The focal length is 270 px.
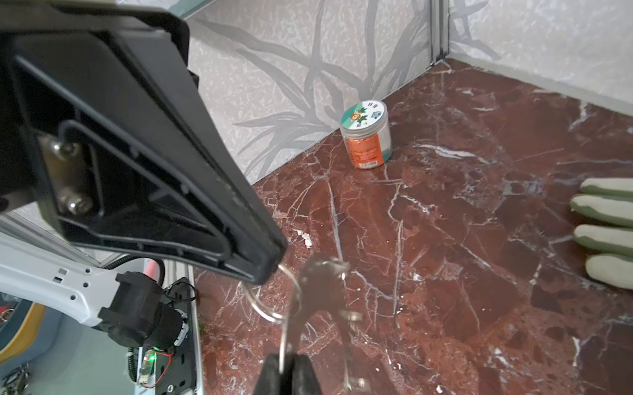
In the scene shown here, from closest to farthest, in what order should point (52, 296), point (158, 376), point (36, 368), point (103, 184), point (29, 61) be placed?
point (29, 61), point (103, 184), point (52, 296), point (158, 376), point (36, 368)

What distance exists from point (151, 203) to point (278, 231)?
0.055 meters

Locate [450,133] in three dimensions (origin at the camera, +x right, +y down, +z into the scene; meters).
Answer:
(0.236, -0.107, 0.526)

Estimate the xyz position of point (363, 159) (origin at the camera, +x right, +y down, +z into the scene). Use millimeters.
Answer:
(83, -65, 522)

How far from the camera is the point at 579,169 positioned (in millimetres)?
409

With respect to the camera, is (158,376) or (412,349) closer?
(412,349)

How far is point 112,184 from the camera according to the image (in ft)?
0.275

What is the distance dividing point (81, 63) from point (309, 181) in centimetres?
51.1

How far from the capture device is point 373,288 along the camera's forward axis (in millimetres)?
391

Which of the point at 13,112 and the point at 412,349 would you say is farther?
the point at 412,349

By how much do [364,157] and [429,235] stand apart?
0.177 metres

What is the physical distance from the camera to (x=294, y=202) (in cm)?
55.4

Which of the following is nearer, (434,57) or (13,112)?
(13,112)

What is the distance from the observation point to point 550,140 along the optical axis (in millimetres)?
450

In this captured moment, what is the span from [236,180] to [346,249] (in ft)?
1.258

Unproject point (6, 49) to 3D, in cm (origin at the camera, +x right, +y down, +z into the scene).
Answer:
(-7.3, -3.3, 5.6)

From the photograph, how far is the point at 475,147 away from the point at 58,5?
0.534 meters

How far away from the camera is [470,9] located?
616 millimetres

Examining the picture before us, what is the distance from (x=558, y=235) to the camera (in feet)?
1.195

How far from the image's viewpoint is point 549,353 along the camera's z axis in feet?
0.973

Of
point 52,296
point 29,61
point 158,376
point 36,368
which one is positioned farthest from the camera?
point 36,368

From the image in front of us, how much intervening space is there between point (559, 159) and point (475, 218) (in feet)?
0.458

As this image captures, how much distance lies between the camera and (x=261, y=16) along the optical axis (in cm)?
53.2
